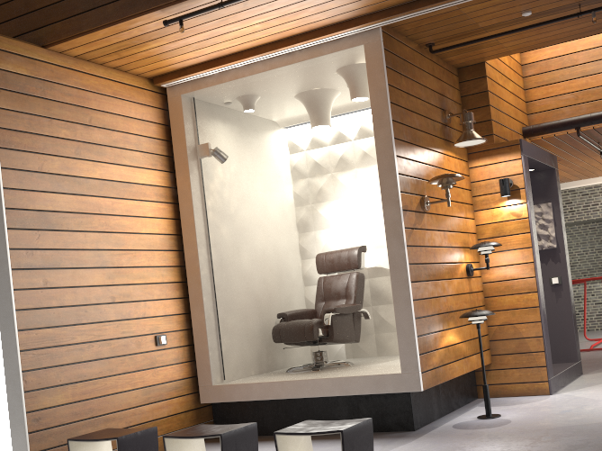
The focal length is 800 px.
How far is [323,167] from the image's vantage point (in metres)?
8.07

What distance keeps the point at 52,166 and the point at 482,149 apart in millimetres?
3740

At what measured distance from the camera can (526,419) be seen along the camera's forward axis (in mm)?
5827

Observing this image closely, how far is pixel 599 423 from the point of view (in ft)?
17.4

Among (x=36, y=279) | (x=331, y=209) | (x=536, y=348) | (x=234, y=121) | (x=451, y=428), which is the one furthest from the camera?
(x=331, y=209)

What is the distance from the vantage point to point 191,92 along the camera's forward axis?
6.83 metres

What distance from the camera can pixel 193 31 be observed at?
583 cm

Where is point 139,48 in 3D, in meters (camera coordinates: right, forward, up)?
(-1.18, 6.08, 1.30)

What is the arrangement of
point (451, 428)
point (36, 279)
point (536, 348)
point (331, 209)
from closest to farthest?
1. point (36, 279)
2. point (451, 428)
3. point (536, 348)
4. point (331, 209)

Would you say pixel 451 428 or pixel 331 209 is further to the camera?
pixel 331 209

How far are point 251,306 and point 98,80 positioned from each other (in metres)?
2.35

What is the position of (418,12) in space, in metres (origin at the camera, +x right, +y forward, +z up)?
(0.83, 5.67, 1.49)

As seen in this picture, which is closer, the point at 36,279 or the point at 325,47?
the point at 36,279

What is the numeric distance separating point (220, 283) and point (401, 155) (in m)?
2.02

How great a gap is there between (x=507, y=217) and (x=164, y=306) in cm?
313

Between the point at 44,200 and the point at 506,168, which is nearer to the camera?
the point at 44,200

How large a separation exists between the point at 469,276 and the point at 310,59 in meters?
2.32

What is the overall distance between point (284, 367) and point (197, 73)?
2.85 metres

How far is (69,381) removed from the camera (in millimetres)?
5586

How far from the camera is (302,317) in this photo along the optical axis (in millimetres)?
7389

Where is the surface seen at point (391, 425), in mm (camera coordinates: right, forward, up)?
(695, 5996, -1531)

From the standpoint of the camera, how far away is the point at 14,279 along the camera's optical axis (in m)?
5.34

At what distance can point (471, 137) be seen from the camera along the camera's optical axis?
6.72 m
